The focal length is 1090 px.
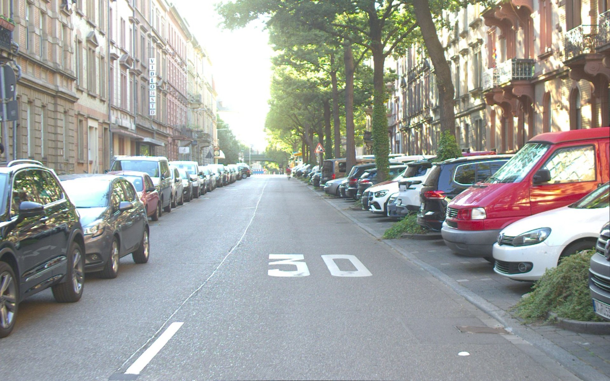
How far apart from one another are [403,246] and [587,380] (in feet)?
42.8

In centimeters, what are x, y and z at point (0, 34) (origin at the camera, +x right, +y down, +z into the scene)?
(-852, -425, 3067)

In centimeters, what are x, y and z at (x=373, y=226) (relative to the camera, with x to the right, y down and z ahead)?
(185, 104, 2844)

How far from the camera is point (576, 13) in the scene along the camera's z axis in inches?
1544

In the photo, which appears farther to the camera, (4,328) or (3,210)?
(3,210)

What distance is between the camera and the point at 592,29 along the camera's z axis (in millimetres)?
37135

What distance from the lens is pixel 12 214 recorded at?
38.7ft

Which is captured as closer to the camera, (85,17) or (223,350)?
(223,350)

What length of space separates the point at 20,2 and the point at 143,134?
1151 inches

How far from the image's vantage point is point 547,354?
30.3 ft

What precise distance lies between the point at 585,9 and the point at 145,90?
134 ft

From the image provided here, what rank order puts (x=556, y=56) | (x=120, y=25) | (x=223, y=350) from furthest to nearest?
(x=120, y=25), (x=556, y=56), (x=223, y=350)

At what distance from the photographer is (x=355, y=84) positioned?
2496 inches

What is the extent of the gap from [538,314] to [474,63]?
170ft

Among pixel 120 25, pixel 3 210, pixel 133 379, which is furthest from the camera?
pixel 120 25

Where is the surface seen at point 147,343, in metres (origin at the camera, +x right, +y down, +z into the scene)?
(-1.39, 1.39, 9.76)

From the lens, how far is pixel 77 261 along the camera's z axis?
12.4 meters

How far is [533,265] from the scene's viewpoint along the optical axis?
12.5 m

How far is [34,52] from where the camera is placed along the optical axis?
39448 millimetres

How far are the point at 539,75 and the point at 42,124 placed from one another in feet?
65.4

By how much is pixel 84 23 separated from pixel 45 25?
27.3ft

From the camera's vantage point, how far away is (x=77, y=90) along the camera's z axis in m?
47.5

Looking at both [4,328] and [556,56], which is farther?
[556,56]
